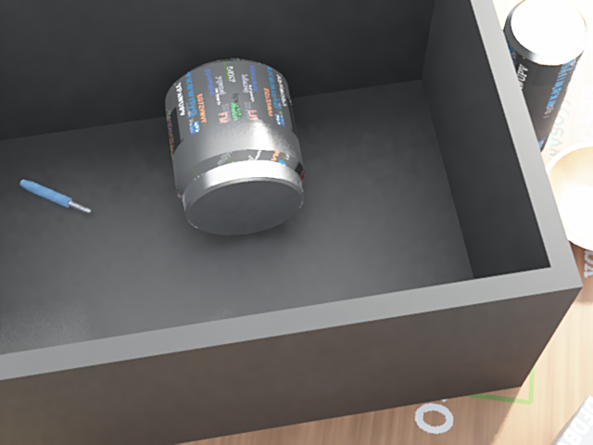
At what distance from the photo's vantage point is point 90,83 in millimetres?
728

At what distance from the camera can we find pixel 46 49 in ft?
2.250

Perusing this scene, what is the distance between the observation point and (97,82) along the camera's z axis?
2.388ft

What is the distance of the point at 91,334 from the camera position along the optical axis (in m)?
0.703

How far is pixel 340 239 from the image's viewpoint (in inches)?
28.88

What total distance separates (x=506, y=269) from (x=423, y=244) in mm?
109

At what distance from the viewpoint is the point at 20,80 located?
71.0cm

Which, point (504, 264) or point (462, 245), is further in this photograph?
point (462, 245)

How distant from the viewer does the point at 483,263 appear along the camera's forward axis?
68.6cm

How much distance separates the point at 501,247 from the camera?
0.633m

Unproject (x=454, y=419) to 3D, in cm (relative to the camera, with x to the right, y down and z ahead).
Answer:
(10.3, 12.8, 67.9)

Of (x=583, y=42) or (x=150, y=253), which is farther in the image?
(x=150, y=253)

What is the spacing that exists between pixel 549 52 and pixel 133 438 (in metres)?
0.352

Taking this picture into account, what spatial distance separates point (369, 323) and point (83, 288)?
0.861 ft

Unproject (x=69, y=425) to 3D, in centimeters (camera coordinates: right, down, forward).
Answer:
(-13.1, 11.7, 60.1)

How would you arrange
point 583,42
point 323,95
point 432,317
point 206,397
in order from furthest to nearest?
point 323,95, point 583,42, point 206,397, point 432,317

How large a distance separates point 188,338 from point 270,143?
0.189 metres
